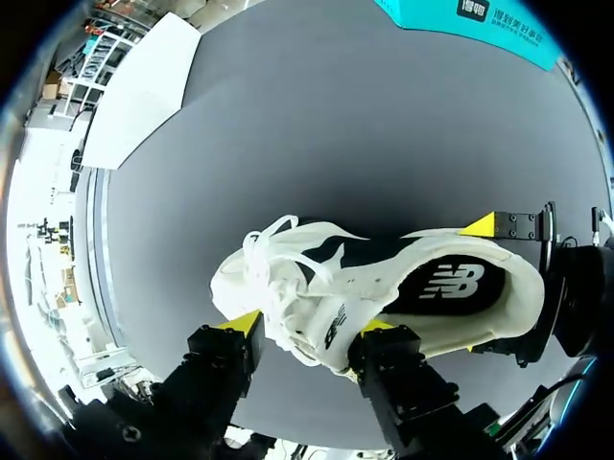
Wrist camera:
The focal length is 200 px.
Which one is more in the foreground, the surface at (376, 123) or the dark insole at (451, 282)? -> dark insole at (451, 282)
For the log: distance between the surface at (162, 202) and the dark insole at (451, 282) (millimeters)? -> 425
how far away is the surface at (278, 156) from the camera in this shot
Measure in millimeters. -> 220
is the surface at (324, 99) behind the surface at (196, 129) depth-wise
Write 1 for yes and 0 for no. -> 0
Ranking the surface at (162, 202) and the surface at (329, 109) by distance from the camera, which comes out farther? -> surface at (162, 202)
What depth would a depth sensor at the camera report for the surface at (445, 119) (millimeters)? -> 155
Say how far the surface at (329, 109) is from the surface at (445, 119). Measure in millimeters. -> 134
